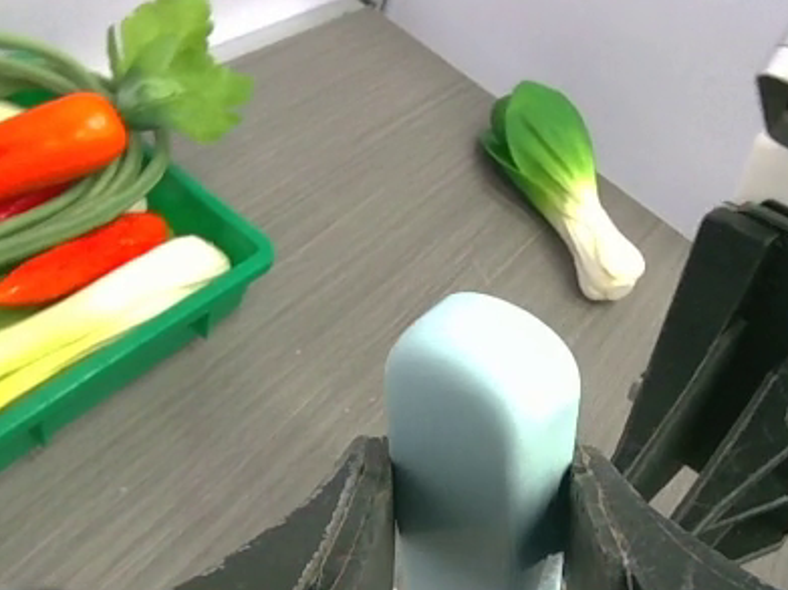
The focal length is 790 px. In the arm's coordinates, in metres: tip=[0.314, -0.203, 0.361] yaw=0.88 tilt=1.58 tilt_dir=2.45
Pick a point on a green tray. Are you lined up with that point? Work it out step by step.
Green tray: at (23, 429)
Where the gripper would land if it went straight down: (479, 459)
Gap right in the picture ≈ -0.161 m
Gap up in the picture ≈ 0.159 m
Picture right, in the arm's axes = (cos(yaw), sin(yaw)) = (cos(0.88), sin(0.88)) = (0.637, 0.771)
Picture up, in the arm's axes = (-sin(yaw), cos(yaw)) = (-0.771, 0.637)
Move = gap right × picture right + gap up × picture up = -0.161 × (0.637, 0.771) + 0.159 × (-0.771, 0.637) = (-0.225, -0.023) m
Goal = tip + move = (0.314, -0.203) + (-0.225, -0.023) = (0.089, -0.226) m
Length of the move = √((-0.225)² + (-0.023)²) = 0.226 m
Lined up (within 0.02 m)? 0.226 ≥ 0.02, so no
